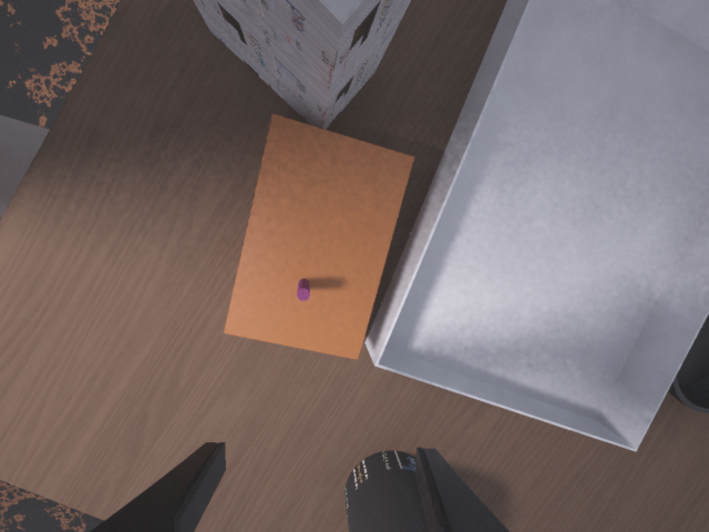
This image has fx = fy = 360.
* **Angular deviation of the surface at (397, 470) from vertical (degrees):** 1°
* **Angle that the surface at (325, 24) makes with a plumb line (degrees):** 0°
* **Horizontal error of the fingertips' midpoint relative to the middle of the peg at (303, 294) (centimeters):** 4.7 cm
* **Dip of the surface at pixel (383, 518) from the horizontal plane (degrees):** 90°
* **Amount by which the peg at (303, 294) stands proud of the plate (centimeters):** 2.7 cm
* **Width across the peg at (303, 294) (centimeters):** 0.7 cm
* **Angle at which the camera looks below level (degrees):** 78°
